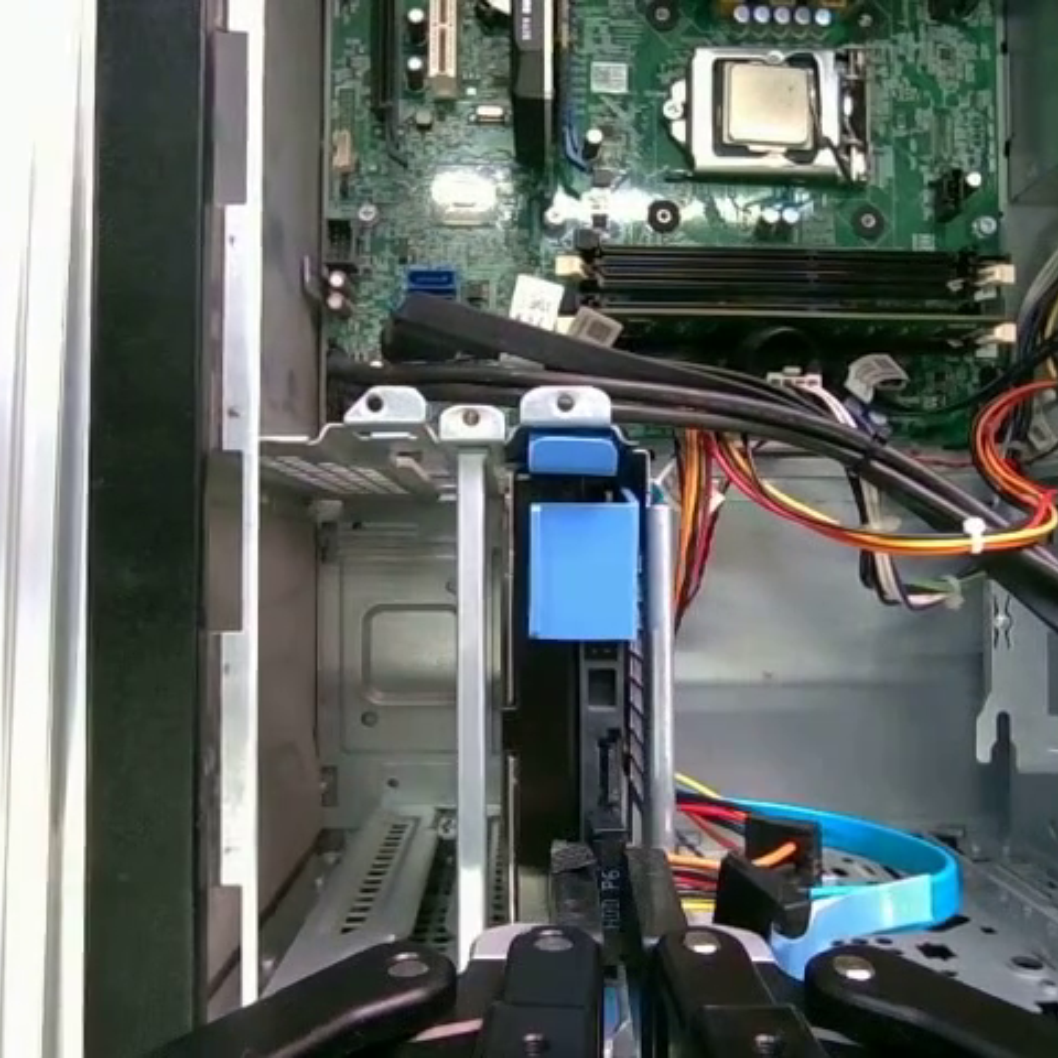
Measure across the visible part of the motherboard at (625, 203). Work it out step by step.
True span: about 24.5 cm
Edge pixels: (325, 203), (999, 203)
Span in pixels = 999 - 325 = 674 px
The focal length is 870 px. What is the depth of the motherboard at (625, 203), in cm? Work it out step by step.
Distance = focal length * true span / span in pixels = 870 * 24.5 / 674 = 31.6 cm
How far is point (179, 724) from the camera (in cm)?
14.5
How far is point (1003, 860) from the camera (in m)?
0.31
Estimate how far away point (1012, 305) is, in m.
0.32
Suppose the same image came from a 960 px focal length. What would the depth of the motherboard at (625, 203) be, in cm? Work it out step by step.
Distance = focal length * true span / span in pixels = 960 * 24.5 / 674 = 34.9 cm
